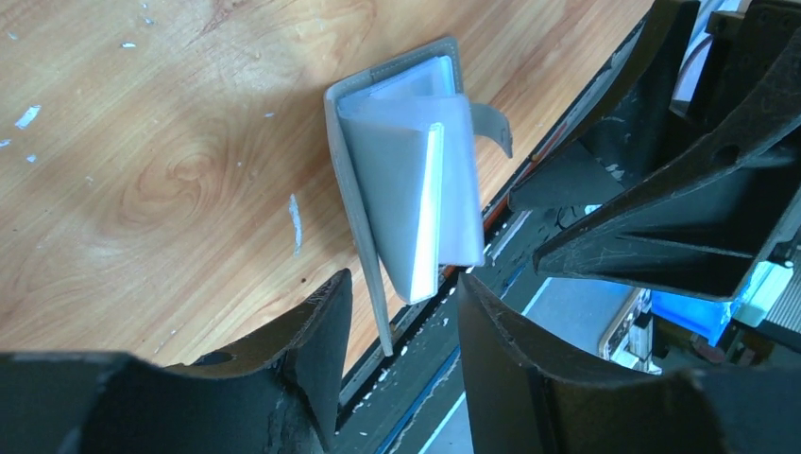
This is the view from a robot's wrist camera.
gripper axis vs the card holder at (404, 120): inside 50 mm?
1: No
2: Yes
Answer: 2
how far in front of the tool tip is the card holder, along the approach
1: 33 mm
2: 60 mm
Answer: 2
